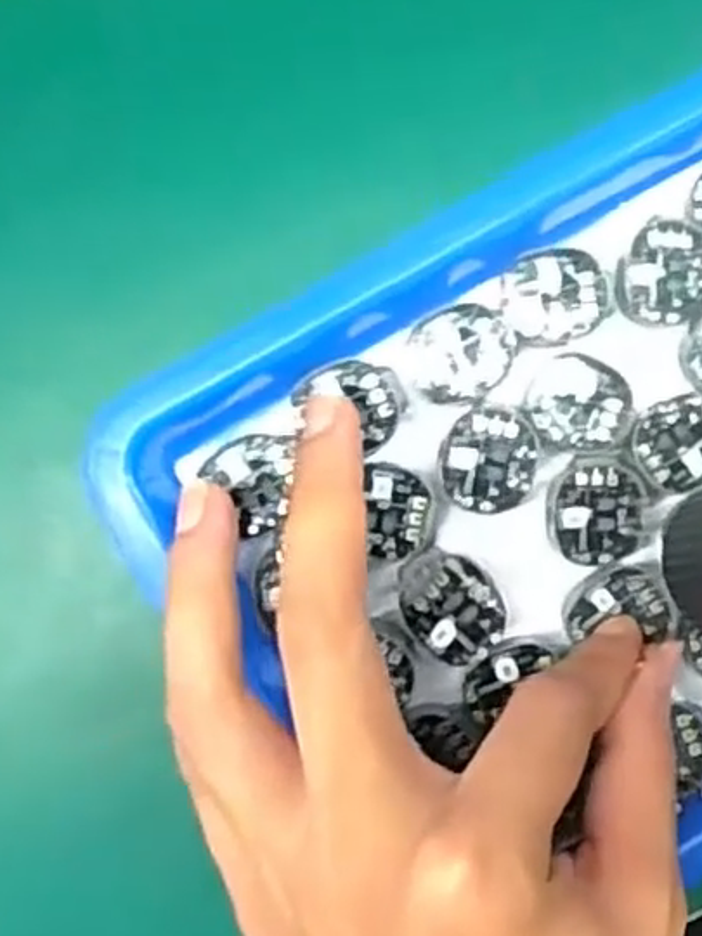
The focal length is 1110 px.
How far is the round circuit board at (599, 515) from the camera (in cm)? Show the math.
Edges: (598, 451), (598, 566)
True size ≈ 3.0 cm
Apparent size = 566 − 451 = 115 px
Distance = focal length × true size / apparent size = 1110 × 3.0 / 115 = 29.0 cm
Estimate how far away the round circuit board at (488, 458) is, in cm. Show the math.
Edges: (486, 404), (486, 513)
True size ≈ 2.8 cm
Apparent size = 513 − 404 = 109 px
Distance = focal length × true size / apparent size = 1110 × 2.8 / 109 = 28.5 cm
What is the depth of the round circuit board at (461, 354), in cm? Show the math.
Edges: (407, 352), (515, 352)
True size ≈ 2.8 cm
Apparent size = 515 − 407 = 108 px
Distance = focal length × true size / apparent size = 1110 × 2.8 / 108 = 28.8 cm
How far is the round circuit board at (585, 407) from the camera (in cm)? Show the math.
Edges: (523, 402), (633, 401)
True size ≈ 2.9 cm
Apparent size = √((633 − 523)² + (402 − 401)²) = 110 px
Distance = focal length × true size / apparent size = 1110 × 2.9 / 110 = 29.3 cm
